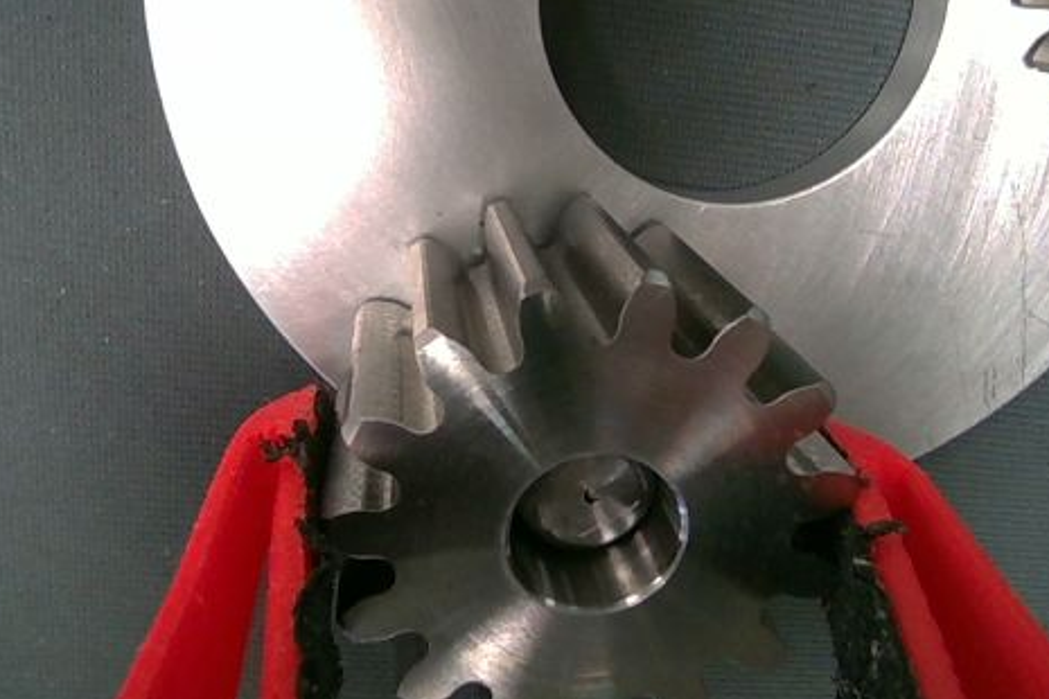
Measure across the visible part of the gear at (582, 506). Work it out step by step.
Physical size ≈ 5.4 cm
Edge pixels: (362, 312), (761, 664)
Size in pixels = √((761 - 362)² + (664 - 312)²) = 532 px
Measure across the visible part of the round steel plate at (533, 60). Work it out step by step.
Physical size ≈ 10.3 cm
Edge pixels: (156, 60), (1023, 60)
Size in pixels = 1023 - 156 = 867 px
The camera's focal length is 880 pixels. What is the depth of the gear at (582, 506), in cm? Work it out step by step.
Depth = focal length × physical size / size in pixels = 880 × 5.4 / 532 = 8.9 cm
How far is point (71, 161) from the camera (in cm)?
10.3
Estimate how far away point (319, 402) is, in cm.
9.5
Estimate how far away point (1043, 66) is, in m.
0.106
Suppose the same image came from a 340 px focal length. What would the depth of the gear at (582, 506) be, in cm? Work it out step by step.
Depth = focal length × physical size / size in pixels = 340 × 5.4 / 532 = 3.5 cm
